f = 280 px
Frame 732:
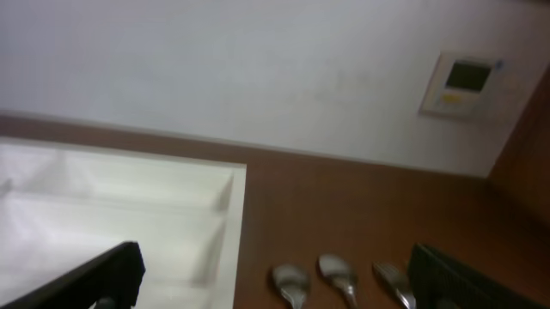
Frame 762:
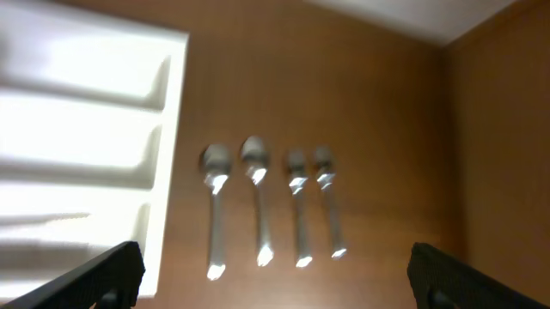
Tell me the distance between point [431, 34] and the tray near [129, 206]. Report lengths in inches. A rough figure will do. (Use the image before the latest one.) 24 inches
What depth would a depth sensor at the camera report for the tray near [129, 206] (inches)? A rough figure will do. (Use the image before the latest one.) 13 inches
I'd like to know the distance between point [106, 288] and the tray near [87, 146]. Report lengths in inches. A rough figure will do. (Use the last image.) 14 inches
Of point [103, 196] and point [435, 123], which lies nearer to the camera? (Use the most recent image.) point [103, 196]
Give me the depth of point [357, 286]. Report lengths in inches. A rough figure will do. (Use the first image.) 13 inches
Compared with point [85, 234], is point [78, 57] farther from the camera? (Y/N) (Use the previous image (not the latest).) Y
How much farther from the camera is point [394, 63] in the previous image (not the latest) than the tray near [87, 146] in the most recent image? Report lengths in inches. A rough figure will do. 8 inches
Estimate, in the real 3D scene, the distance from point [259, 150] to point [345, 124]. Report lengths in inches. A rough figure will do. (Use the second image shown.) 7 inches
